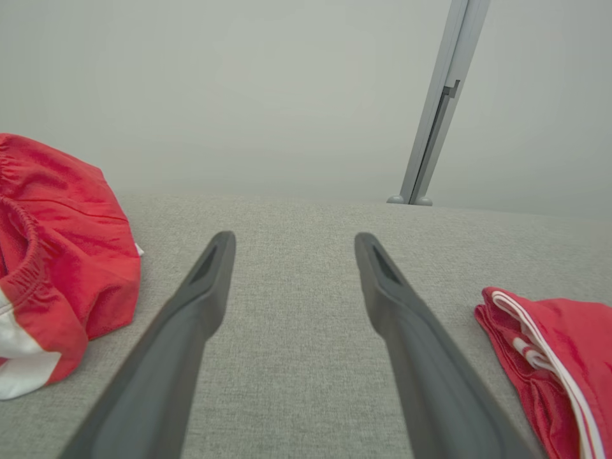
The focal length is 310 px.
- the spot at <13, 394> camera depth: 17.7 centimetres
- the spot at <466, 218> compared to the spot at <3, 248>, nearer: the spot at <3, 248>
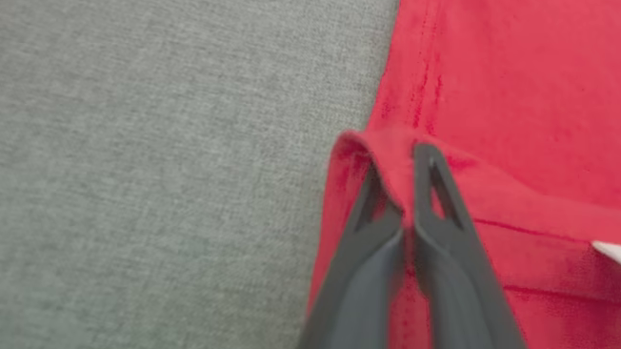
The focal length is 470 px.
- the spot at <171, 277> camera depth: 12.9 centimetres
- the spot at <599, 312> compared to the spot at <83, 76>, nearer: the spot at <599, 312>
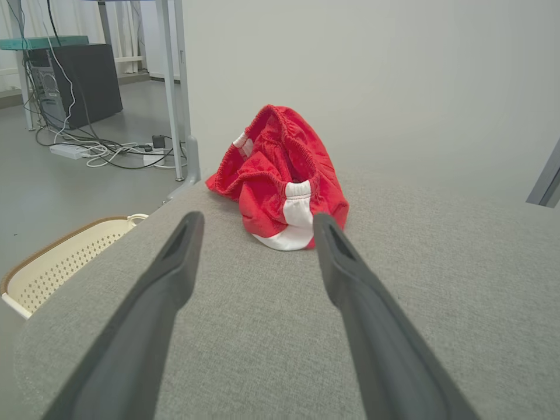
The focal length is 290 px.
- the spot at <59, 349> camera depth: 21.5 centimetres
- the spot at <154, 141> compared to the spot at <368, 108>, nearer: the spot at <368, 108>
